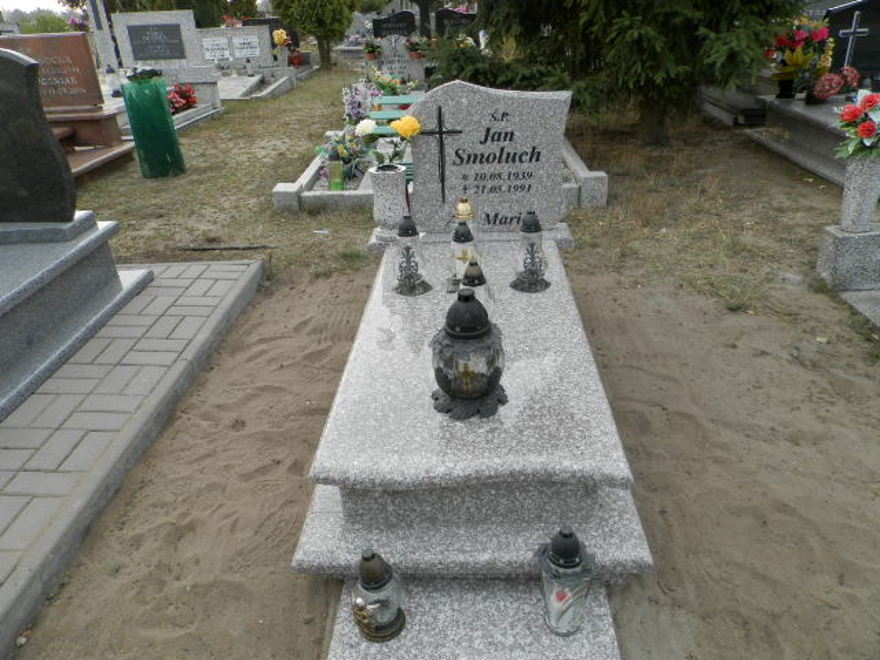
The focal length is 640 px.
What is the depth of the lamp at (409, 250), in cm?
238.0
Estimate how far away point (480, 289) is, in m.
2.083
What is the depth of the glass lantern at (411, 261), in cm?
238.0
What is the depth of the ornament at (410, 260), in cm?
238.0
